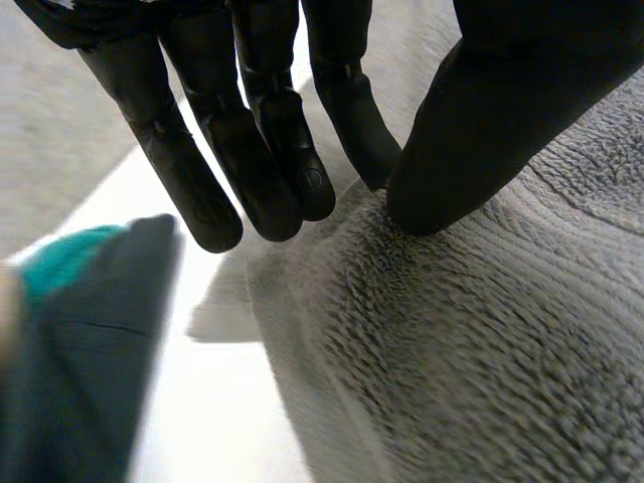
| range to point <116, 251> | 25 cm |
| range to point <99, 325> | 22 cm |
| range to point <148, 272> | 25 cm |
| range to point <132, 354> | 22 cm |
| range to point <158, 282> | 25 cm |
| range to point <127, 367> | 21 cm |
